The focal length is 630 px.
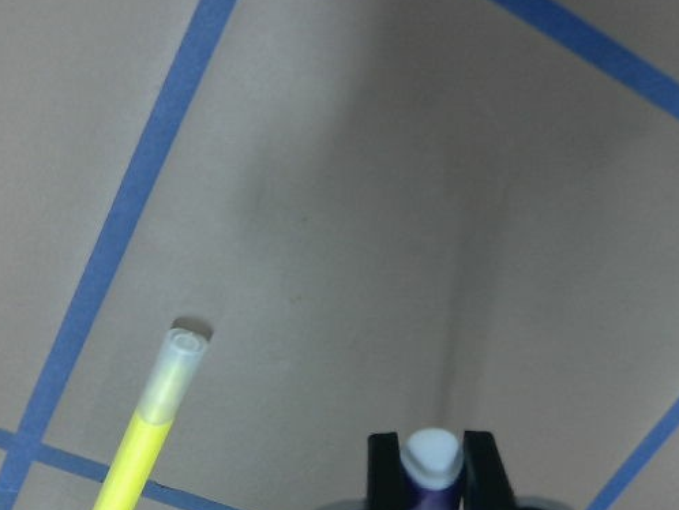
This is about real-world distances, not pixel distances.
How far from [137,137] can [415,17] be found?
0.328 ft

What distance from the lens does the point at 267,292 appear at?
0.789 ft

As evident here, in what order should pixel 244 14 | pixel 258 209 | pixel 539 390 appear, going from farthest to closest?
pixel 539 390, pixel 258 209, pixel 244 14

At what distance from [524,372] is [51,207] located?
0.625 feet

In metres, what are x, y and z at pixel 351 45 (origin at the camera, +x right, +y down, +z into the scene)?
(0.004, -0.068, 0.205)

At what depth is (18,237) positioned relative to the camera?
0.754 ft

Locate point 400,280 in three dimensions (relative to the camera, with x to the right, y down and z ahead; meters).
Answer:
(0.023, 0.010, 0.240)

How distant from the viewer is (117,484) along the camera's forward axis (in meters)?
0.260

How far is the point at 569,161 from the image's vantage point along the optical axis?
0.222 meters

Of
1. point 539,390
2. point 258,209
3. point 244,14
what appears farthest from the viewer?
point 539,390

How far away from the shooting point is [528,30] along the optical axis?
20.3 cm

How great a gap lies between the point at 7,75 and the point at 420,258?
15.1 centimetres

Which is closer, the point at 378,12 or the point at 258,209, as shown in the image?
the point at 378,12

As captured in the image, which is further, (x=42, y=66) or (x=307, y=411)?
(x=307, y=411)

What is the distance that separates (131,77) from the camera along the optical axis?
20.8 centimetres

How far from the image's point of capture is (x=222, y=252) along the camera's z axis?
0.766 feet

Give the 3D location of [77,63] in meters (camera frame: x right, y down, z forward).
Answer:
(-0.083, -0.061, 0.206)

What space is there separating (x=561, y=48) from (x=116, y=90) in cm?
14.7

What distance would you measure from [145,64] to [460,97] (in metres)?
0.104

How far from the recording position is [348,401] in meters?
0.261

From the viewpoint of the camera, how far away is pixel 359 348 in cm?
25.1

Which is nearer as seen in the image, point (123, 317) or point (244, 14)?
point (244, 14)

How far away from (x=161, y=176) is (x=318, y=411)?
0.113 m
